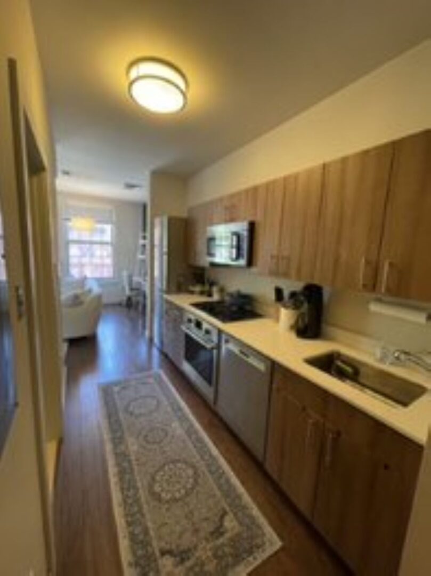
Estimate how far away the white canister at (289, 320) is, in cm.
222.9
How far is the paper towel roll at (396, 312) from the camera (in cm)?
152.0
